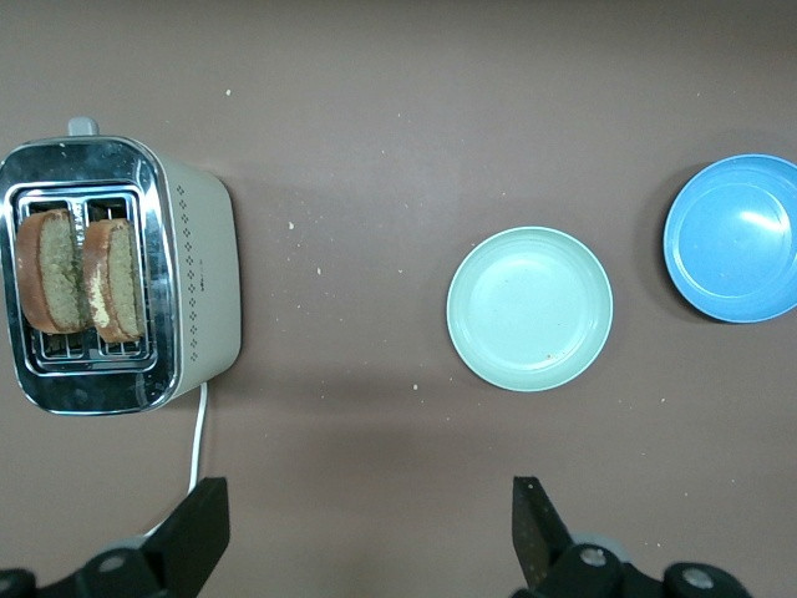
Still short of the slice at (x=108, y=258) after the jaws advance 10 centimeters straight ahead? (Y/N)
Y.

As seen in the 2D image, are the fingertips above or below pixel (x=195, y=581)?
Above.

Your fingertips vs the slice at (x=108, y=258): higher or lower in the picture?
Lower.

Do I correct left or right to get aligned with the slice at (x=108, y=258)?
Left.

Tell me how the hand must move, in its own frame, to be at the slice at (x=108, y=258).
Left: 22.3 centimeters, up: 7.9 centimeters, forward: 22.2 centimeters.

